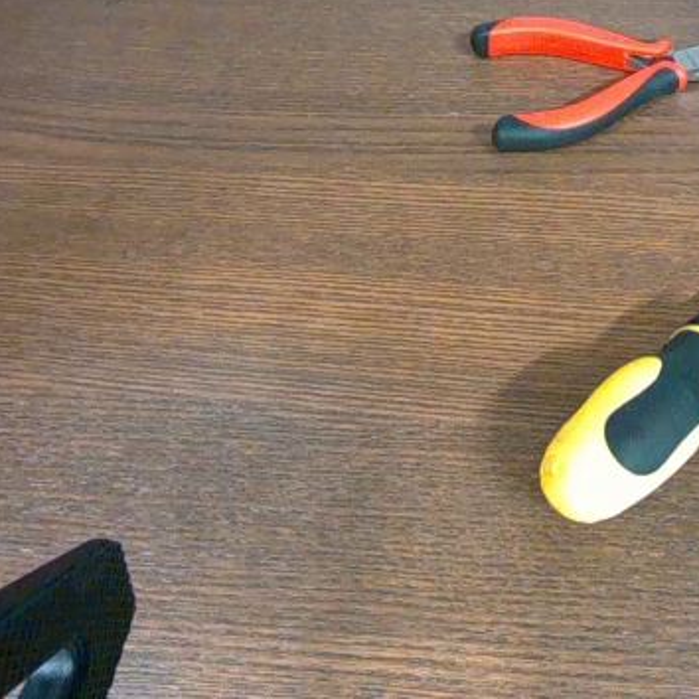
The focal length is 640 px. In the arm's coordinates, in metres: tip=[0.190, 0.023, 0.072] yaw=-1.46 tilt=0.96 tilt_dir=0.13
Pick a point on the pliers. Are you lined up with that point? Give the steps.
Pliers: at (664, 68)
Going straight down, the gripper lands at: (443, 628)
Offset right in the picture ≈ 0.088 m
Offset up in the picture ≈ 0.202 m
Picture right, in the arm's axes = (cos(yaw), sin(yaw)) = (cos(-1.46), sin(-1.46)) = (0.111, -0.994)
Picture up, in the arm's axes = (-sin(yaw), cos(yaw)) = (0.994, 0.111)
Move = offset right × picture right + offset up × picture up = 0.088 × (0.111, -0.994) + 0.202 × (0.994, 0.111) = (0.211, -0.065) m
Target = tip + move = (0.190, 0.023) + (0.211, -0.065) = (0.401, -0.042) m
Distance to move = √(0.211² + (-0.065)²) = 0.221 m
Lined up (within 0.02 m)? 0.221 ≥ 0.02, so no
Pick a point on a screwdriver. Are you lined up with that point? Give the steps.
Screwdriver: at (634, 433)
Going straight down, the gripper lands at: (443, 628)
Offset right in the picture ≈ 0.049 m
Offset up in the picture ≈ 0.043 m
Picture right, in the arm's axes = (cos(yaw), sin(yaw)) = (cos(-1.46), sin(-1.46)) = (0.111, -0.994)
Picture up, in the arm's axes = (-sin(yaw), cos(yaw)) = (0.994, 0.111)
Move = offset right × picture right + offset up × picture up = 0.049 × (0.111, -0.994) + 0.043 × (0.994, 0.111) = (0.048, -0.044) m
Target = tip + move = (0.190, 0.023) + (0.048, -0.044) = (0.238, -0.021) m
Distance to move = √(0.048² + (-0.044)²) = 0.065 m
Lined up (within 0.02 m)? 0.065 ≥ 0.02, so no
